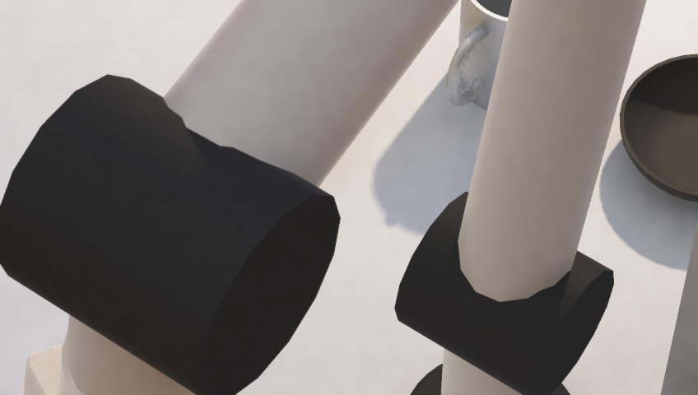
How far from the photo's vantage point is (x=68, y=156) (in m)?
0.844

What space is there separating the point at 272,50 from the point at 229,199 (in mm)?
71

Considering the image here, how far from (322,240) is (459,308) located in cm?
46.2

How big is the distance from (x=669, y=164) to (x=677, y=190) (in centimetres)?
5.5

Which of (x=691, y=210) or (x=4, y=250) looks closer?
(x=4, y=250)

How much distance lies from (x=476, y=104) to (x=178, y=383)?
821 millimetres

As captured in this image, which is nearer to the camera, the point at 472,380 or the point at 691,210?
the point at 472,380

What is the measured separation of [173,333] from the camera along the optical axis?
82.9cm

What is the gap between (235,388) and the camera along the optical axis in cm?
87.4

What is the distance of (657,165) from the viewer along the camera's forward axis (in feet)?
5.392

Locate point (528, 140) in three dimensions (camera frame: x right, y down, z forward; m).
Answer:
(0.095, -0.030, 1.232)

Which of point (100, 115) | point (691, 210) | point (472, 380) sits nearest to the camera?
point (100, 115)

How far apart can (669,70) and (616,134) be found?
0.060 m

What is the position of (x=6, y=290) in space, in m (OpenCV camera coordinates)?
(-0.235, 0.063, 1.592)

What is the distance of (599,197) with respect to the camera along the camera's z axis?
1.635 m

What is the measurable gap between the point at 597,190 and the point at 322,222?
79.6cm

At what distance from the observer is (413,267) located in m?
1.337

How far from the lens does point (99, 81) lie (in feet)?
2.851

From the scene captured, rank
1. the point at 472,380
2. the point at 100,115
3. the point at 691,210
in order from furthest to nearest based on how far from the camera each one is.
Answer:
1. the point at 691,210
2. the point at 472,380
3. the point at 100,115

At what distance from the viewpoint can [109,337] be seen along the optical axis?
867mm

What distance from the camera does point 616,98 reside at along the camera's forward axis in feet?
4.023

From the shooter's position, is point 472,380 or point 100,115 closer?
point 100,115

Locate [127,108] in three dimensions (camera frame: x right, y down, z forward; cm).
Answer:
(-8.2, -3.3, 85.8)
